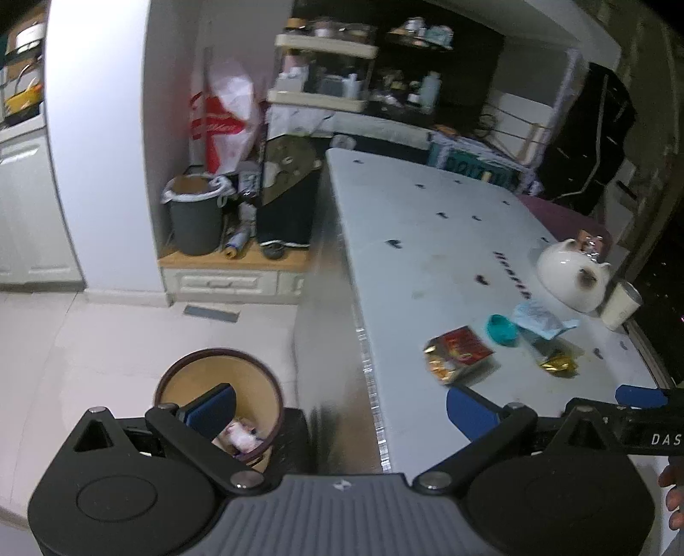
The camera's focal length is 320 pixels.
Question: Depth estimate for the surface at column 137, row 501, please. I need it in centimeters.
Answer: 4.5 centimeters

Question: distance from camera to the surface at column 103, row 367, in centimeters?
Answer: 99.4 centimeters

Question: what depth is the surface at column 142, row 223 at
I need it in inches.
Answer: 38.6 inches

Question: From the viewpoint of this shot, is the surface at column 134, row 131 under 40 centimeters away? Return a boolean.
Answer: false

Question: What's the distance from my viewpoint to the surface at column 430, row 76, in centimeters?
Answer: 89.6 centimeters

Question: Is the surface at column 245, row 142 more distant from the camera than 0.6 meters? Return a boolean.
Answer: true

